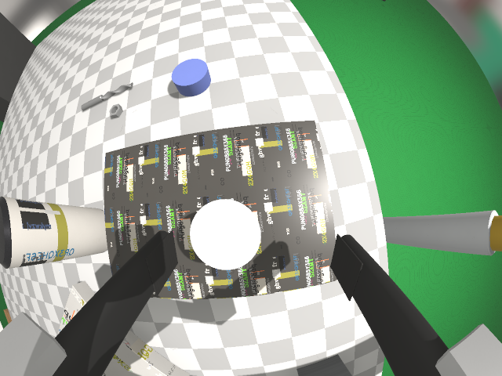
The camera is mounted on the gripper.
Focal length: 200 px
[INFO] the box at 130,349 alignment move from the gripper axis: left: 13.7 centimeters and down: 14.8 centimeters
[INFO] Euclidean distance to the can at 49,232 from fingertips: 15.7 centimeters
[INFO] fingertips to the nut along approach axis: 11.6 centimeters
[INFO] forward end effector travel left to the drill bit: 12.2 centimeters
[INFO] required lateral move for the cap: left
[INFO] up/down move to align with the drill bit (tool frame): up: 14.0 centimeters
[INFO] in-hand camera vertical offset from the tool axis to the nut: up: 11.5 centimeters
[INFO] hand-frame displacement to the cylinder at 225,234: left: 1.7 centimeters, up: 0.8 centimeters and forward: 0.7 centimeters
